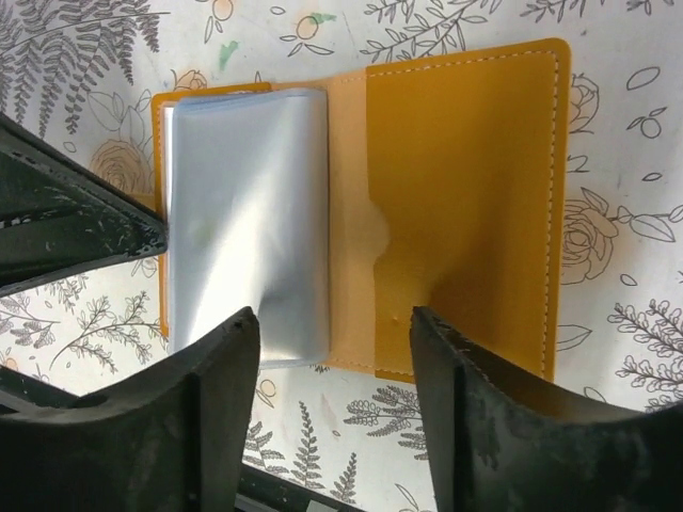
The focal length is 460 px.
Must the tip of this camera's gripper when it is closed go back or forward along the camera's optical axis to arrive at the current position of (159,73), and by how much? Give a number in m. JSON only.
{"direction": "forward", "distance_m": 0.045}

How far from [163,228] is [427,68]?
11.5 centimetres

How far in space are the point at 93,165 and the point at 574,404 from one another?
8.69 inches

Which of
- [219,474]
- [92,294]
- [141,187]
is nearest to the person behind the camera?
[219,474]

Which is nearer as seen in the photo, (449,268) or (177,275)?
(449,268)

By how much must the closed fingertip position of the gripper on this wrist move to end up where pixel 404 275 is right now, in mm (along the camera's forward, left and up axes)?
(3, -23, 14)

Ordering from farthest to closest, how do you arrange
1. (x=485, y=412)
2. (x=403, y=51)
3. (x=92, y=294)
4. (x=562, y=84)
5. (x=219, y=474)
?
1. (x=92, y=294)
2. (x=403, y=51)
3. (x=562, y=84)
4. (x=219, y=474)
5. (x=485, y=412)

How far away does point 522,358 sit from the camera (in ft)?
0.460

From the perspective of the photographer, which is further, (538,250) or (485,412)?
(538,250)

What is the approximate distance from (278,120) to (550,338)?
110 mm

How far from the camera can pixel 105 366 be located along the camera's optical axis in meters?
0.227

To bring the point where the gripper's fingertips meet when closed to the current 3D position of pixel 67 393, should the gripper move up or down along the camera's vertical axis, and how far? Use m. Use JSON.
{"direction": "down", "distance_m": 0.053}

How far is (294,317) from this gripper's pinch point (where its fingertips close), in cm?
1.7

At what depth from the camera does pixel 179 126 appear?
16.2 cm

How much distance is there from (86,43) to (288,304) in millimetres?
159

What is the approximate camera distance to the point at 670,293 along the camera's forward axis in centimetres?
13.0

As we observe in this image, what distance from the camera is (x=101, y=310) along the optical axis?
0.735 ft

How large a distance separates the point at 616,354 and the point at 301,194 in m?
0.109

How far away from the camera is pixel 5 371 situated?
26.3 cm

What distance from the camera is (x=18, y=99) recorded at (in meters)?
0.232

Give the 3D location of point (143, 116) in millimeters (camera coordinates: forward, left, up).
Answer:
(200, 86, 61)

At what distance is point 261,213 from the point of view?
15.7 cm

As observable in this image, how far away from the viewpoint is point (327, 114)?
0.157 m

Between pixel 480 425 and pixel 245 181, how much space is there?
112 millimetres

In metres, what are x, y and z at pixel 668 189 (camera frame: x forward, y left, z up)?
(0.128, -0.091, 0.018)

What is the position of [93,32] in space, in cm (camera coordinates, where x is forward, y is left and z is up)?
(20.7, 11.2, 10.1)

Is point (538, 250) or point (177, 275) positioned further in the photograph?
point (177, 275)
